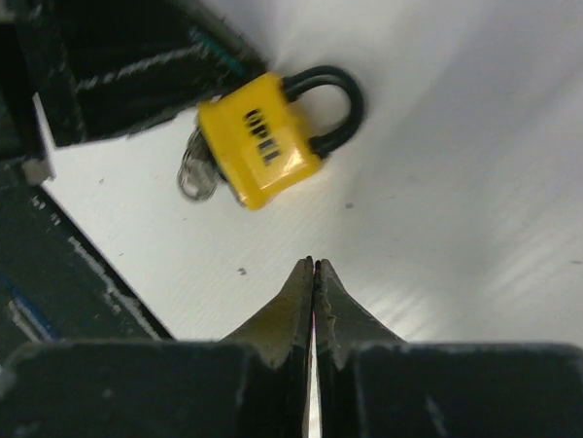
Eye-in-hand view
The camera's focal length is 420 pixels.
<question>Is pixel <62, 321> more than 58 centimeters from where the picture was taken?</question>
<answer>no</answer>
